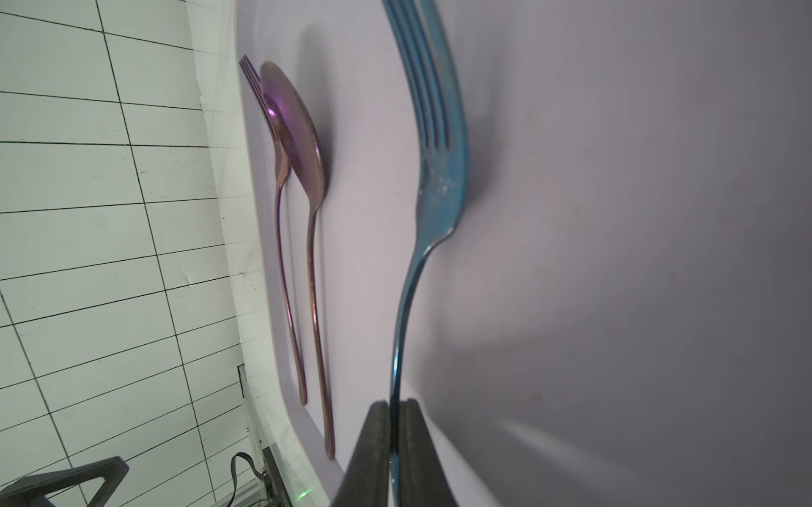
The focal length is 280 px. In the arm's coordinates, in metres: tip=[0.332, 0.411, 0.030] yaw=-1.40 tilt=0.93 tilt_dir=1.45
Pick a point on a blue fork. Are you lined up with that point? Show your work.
Blue fork: at (434, 185)
Going straight down, the gripper lands at: (418, 404)
Error right in the image ≈ 0.013 m
Error up in the image ≈ 0.070 m
Image right, in the arm's axes = (cos(yaw), sin(yaw)) = (cos(-1.40), sin(-1.40)) = (0.170, -0.985)
Image up, in the arm's axes = (-sin(yaw), cos(yaw)) = (0.985, 0.170)
Move = error right × image right + error up × image up = 0.013 × (0.170, -0.985) + 0.070 × (0.985, 0.170) = (0.071, -0.001) m
New position = tip + move = (0.332, 0.411) + (0.071, -0.001) = (0.403, 0.410) m
Distance to move = √(0.071² + (-0.001)²) = 0.071 m
Lined up (within 0.02 m)? 0.071 ≥ 0.02, so no
